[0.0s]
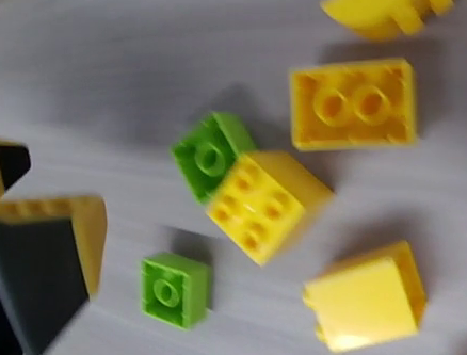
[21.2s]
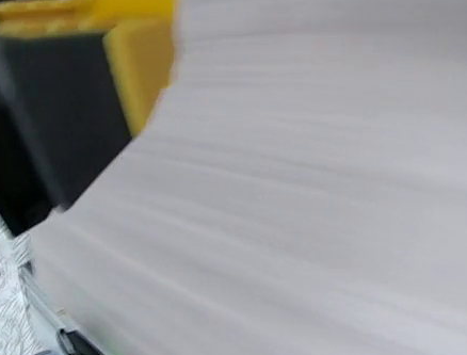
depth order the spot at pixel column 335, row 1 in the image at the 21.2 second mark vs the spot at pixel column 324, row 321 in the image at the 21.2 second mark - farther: spot at pixel column 324, row 321 in the image at the 21.2 second mark
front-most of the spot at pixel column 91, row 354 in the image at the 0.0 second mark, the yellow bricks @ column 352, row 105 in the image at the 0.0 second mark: yellow bricks @ column 352, row 105 in the image at the 0.0 second mark
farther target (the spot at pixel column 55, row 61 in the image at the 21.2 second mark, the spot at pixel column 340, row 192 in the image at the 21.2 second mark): spot at pixel column 340, row 192 in the image at the 21.2 second mark
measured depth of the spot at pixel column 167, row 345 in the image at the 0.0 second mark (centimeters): 25.9
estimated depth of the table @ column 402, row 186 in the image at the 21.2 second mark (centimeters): 19.1
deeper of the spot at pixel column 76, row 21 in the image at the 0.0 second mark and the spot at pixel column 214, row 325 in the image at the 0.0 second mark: spot at pixel column 76, row 21 in the image at the 0.0 second mark
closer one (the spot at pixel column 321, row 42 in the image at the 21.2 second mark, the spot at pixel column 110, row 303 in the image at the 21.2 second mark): spot at pixel column 321, row 42 in the image at the 21.2 second mark
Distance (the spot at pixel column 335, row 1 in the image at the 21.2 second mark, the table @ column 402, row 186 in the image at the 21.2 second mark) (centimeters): 9.4
